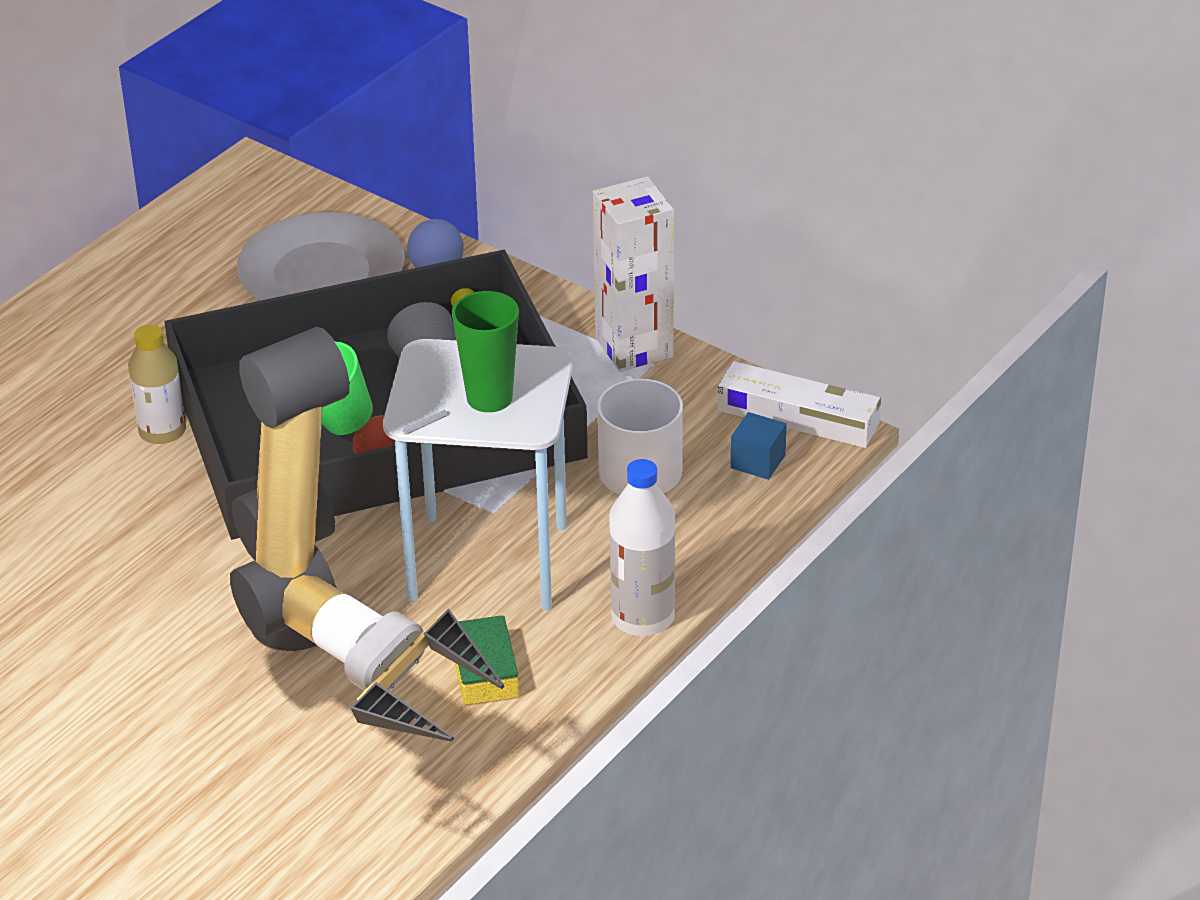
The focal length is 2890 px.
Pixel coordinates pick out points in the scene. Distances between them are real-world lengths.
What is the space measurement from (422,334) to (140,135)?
1.44m

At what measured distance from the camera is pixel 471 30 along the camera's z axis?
535.5 cm

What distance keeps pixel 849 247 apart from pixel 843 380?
35.2cm

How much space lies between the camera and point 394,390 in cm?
289.8

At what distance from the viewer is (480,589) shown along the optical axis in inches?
118.77

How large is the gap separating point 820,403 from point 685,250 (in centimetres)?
167.4

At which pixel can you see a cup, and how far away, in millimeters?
[487, 348], 2807 millimeters

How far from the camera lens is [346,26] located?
14.841ft

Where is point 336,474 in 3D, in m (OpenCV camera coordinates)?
(-0.280, 0.026, 3.071)

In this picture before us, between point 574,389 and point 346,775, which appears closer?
point 346,775

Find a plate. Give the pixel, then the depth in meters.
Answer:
(316, 254), 3.458 meters

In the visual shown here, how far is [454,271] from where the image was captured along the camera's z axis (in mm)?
3331

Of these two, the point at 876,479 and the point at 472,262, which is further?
the point at 472,262

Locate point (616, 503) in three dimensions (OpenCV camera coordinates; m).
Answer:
(0.016, 0.053, 2.888)

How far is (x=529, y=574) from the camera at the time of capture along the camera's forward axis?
9.951 ft

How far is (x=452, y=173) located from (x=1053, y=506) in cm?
185.1

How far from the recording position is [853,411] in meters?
3.17

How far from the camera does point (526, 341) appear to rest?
3311 millimetres

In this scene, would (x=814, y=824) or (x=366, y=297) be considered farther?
(x=366, y=297)
